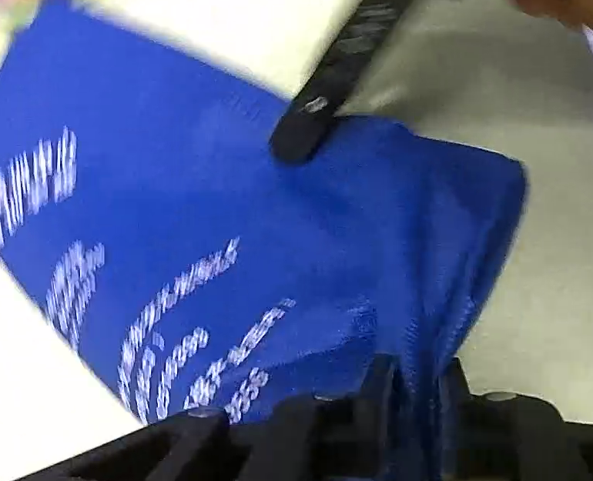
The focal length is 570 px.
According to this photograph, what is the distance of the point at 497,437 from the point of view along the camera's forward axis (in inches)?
3.57

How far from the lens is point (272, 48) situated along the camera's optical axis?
36.5 centimetres

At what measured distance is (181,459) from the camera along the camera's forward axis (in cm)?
8.2

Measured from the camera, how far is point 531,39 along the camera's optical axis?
10.15 inches

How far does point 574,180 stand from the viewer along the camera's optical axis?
8.59 inches

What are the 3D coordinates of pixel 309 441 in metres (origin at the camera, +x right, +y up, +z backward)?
(0.001, -0.032, -0.089)

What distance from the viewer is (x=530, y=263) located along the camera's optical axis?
0.686 feet

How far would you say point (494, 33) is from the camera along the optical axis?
0.875 ft

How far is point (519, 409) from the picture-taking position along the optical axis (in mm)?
93

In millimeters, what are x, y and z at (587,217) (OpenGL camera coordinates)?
(115, 9, -209)

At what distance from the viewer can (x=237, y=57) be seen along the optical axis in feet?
1.237
